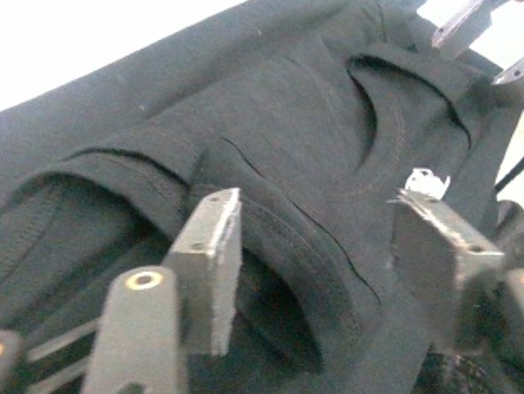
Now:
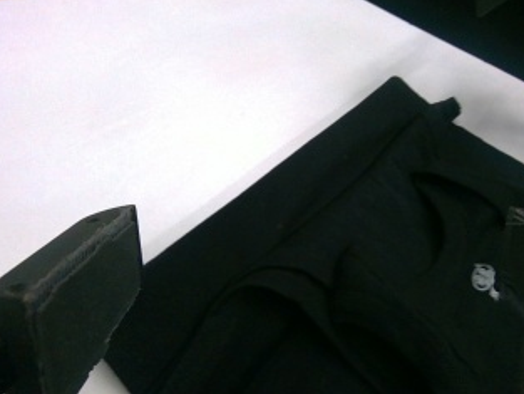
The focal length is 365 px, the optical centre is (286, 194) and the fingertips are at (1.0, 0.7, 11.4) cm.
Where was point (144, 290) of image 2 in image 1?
out of view
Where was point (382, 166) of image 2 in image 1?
[305, 45]
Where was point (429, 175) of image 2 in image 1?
[368, 58]
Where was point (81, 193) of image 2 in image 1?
out of view
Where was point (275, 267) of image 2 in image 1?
[106, 151]
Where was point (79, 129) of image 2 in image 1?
out of view
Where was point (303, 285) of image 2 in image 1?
[144, 175]
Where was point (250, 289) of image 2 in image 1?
[57, 176]
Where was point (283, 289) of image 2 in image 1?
[108, 177]
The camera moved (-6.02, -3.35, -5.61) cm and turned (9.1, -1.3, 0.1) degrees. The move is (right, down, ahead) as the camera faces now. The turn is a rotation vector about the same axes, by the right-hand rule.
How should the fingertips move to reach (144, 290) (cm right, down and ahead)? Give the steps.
Match in image 1: out of view, so can't triangulate
Depth ≈ 18.8 cm
Right of the camera = (x − centre x) × depth / focal length = (144 − 286) × 18.8 / 365 = -7.3 cm
Down from the camera = (y − centre y) × depth / focal length = (290 − 194) × 18.8 / 365 = 4.9 cm
Offset = (right, down, depth) − fingertips = (-7.3, 4.9, 18.8) − (1.0, 0.7, 11.4) = (-8.3, 4.2, 7.4) cm
Would closing now pinch that exact spot? no
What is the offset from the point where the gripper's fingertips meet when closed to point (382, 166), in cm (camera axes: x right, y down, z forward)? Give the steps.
Match in image 1: (305, 45)
Lens distortion: small
Without the rotation = (305, 45) rotated by (-9.1, 1.3, -0.1) degrees = (312, 109)
Shift in x = 312 − 382 = -70 px
Pixels from centre = 312 − 286 = 26 px
Depth = (focal length × move right − pixels from centre × move ahead) / shift = (365 × (-6.02) − 26 × (-5.61)) / (-70) = (-2197.3 − (-145.86)) / (-70) = -2051.44 / (-70) = 29.3 cm
Right of the camera = (x − centre x) × depth / focal length = (382 − 286) × 29.3 / 365 = 7.7 cm
Down from the camera = (y − centre y) × depth / focal length = (166 − 194) × 29.3 / 365 = -2.2 cm
Offset = (right, down, depth) − fingertips = (7.7, -2.2, 29.3) − (1.0, 0.7, 11.4) = (6.7, -2.9, 17.9) cm
Would closing now pinch that exact spot? no
